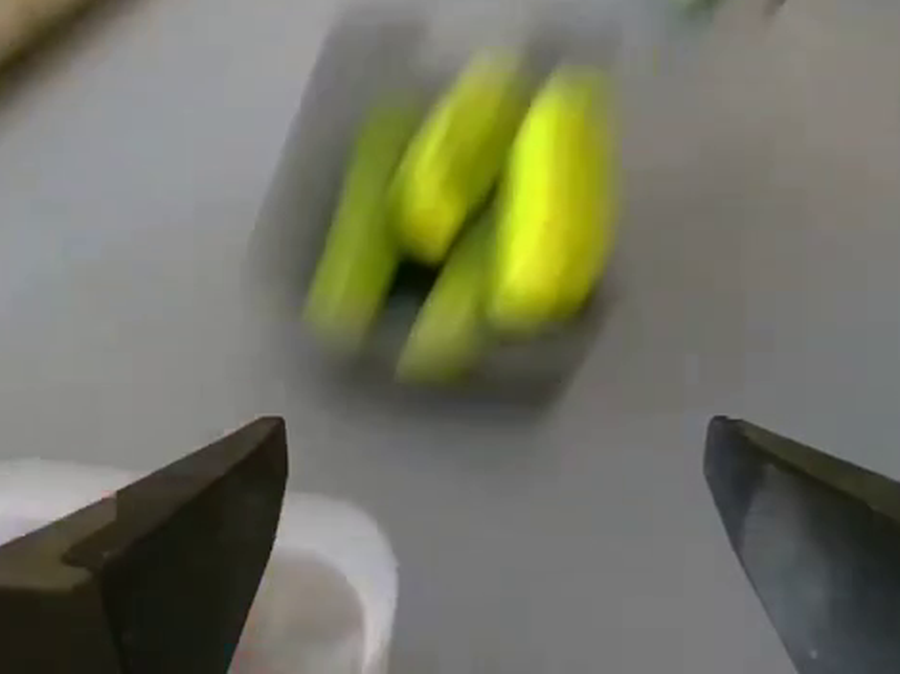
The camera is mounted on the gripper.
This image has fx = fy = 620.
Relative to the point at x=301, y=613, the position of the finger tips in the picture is higher.
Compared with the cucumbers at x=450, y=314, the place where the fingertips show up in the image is lower.
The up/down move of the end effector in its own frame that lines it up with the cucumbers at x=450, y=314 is 23 mm down.
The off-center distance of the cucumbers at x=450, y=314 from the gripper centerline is 8 mm left.
